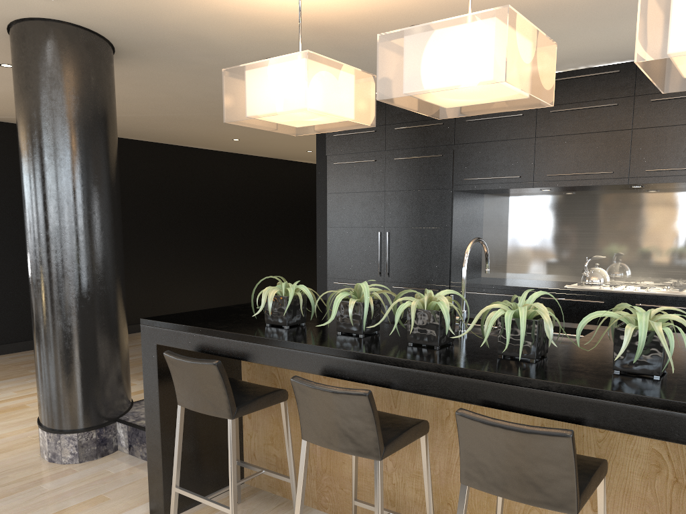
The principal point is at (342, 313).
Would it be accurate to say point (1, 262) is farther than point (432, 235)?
Yes

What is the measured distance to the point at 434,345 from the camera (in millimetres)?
2303

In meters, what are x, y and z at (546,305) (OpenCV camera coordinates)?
(1.68, -0.07, 4.89)

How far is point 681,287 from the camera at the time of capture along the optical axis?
4.58 meters

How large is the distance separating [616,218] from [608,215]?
0.24ft

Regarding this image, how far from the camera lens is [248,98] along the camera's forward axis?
2.81m

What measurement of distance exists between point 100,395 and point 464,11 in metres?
3.26

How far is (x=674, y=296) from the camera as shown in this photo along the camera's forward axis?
14.2 ft

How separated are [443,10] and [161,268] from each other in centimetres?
650

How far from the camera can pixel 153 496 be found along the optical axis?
314 cm

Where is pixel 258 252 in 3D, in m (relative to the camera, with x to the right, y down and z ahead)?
(-1.49, -1.08, 10.45)

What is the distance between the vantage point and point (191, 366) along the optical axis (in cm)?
263

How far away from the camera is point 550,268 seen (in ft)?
18.1

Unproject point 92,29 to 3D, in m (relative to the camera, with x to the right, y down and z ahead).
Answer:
(-1.54, -1.75, 3.64)

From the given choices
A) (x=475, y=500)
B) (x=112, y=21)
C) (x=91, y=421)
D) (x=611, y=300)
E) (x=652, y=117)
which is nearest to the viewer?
(x=475, y=500)

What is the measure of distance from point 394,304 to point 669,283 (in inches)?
140

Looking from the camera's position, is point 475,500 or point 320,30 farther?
point 320,30

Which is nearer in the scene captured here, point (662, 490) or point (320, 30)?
point (662, 490)

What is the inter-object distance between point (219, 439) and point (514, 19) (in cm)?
254

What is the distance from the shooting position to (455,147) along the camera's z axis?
5193 mm

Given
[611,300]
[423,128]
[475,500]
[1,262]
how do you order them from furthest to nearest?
[1,262] > [423,128] > [611,300] > [475,500]

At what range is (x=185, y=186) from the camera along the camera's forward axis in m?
9.06

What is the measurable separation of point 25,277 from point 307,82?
600 centimetres
